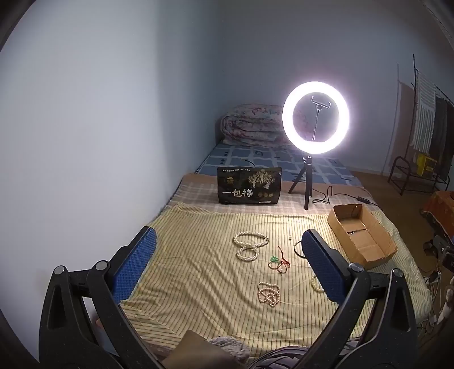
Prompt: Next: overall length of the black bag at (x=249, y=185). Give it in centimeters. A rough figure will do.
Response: 24

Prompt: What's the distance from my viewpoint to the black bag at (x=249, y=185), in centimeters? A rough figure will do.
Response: 64

